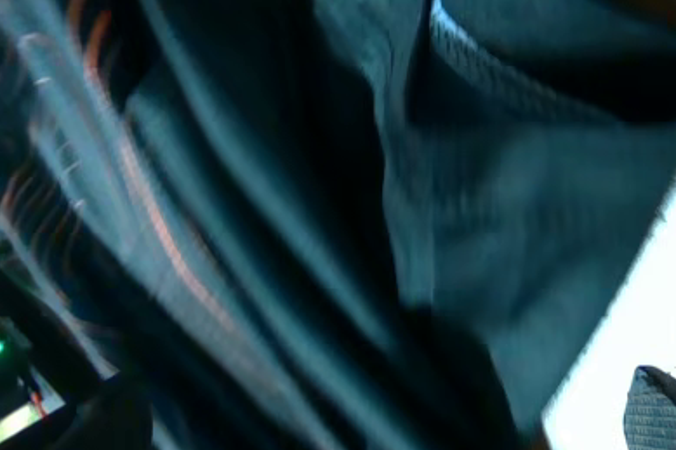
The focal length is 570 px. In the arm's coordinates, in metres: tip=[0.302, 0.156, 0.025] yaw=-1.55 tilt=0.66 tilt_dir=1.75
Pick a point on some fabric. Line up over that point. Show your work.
Fabric: at (322, 131)
Going straight down, the gripper lands at: (478, 317)
Gap right in the picture ~ -0.042 m
Gap up in the picture ~ 0.030 m
Picture right, in the arm's axes = (cos(yaw), sin(yaw)) = (cos(-1.55), sin(-1.55)) = (0.021, -1.000)
Picture up, in the arm's axes = (-sin(yaw), cos(yaw)) = (1.000, 0.021)
Move = gap right * picture right + gap up * picture up = -0.042 * (0.021, -1.000) + 0.030 * (1.000, 0.021) = (0.029, 0.043) m
New position = tip + move = (0.302, 0.156) + (0.029, 0.043) = (0.331, 0.199) m
Distance to move = sqrt(0.029**2 + 0.043**2) = 0.052 m
Already lined up (within 0.02 m)? 0.052 >= 0.02, so no
